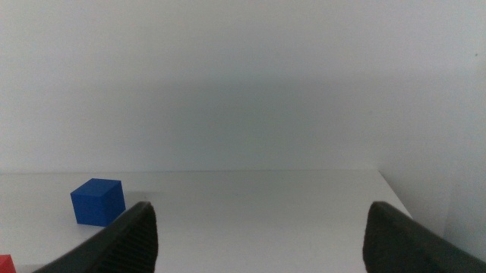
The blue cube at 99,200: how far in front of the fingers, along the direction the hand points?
320 mm
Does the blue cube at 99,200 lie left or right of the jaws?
left
